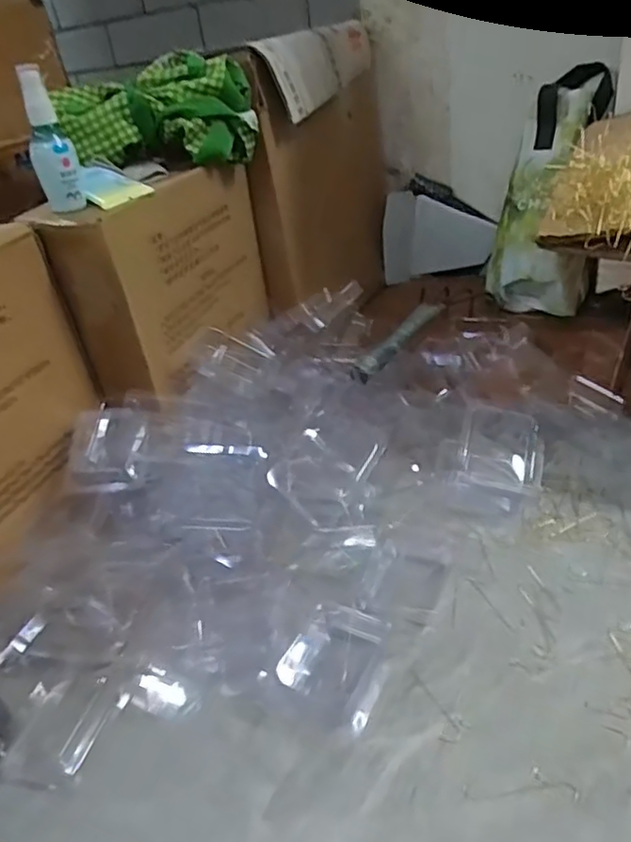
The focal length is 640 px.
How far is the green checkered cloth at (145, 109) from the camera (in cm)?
69.6
